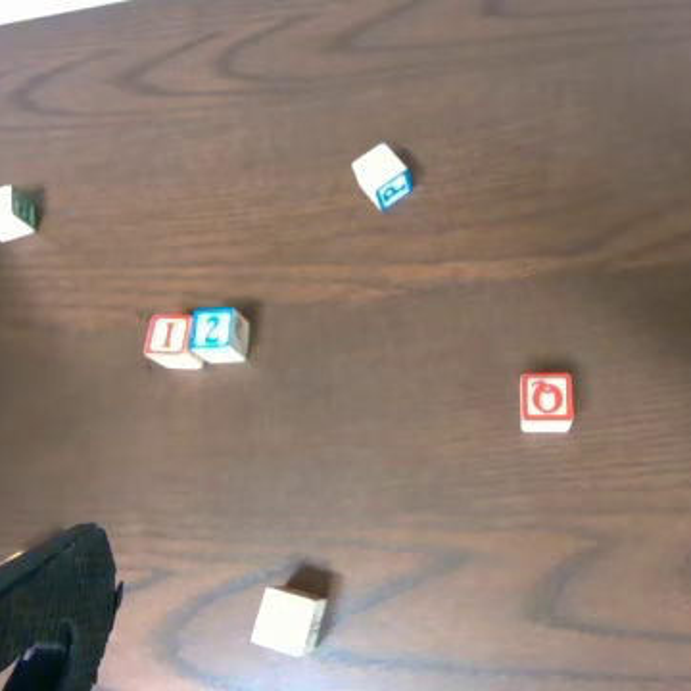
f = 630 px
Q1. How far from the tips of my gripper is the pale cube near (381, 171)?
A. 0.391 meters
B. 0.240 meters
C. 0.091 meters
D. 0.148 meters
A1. A

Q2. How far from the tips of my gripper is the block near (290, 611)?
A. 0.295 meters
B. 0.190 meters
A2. A

